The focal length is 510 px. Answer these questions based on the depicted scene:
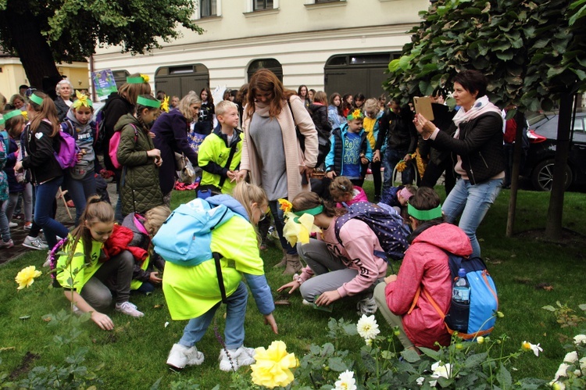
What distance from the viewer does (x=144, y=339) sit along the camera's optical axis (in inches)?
151

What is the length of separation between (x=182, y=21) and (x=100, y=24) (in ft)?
9.95

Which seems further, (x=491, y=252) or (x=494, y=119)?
(x=491, y=252)

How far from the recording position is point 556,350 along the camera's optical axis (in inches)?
139

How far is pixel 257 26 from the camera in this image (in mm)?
19531

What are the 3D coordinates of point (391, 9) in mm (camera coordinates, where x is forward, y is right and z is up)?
(16219, 3172, 5943)

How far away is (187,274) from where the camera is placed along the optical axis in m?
3.10

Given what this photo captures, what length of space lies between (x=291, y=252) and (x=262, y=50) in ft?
51.5

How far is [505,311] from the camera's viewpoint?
4.21 meters

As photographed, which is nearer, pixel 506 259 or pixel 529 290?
pixel 529 290

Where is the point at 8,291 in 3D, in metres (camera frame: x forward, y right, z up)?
(4.81, -2.70, -0.92)

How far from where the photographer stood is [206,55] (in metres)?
21.3

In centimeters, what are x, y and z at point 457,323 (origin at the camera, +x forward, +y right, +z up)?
(292, 95, -74)

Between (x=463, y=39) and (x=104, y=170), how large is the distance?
14.2ft

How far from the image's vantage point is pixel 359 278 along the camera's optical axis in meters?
3.88

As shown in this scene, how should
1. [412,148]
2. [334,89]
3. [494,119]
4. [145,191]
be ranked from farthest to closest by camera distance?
1. [334,89]
2. [412,148]
3. [145,191]
4. [494,119]

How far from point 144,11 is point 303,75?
628 centimetres

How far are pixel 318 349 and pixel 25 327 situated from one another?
2999 millimetres

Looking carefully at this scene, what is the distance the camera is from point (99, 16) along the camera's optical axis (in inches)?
527

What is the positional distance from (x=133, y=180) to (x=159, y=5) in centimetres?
1134

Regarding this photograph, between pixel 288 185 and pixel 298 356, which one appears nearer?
pixel 298 356

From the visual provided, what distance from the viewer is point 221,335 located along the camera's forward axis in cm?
383

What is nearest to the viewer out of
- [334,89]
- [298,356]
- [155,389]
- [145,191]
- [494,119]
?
[155,389]
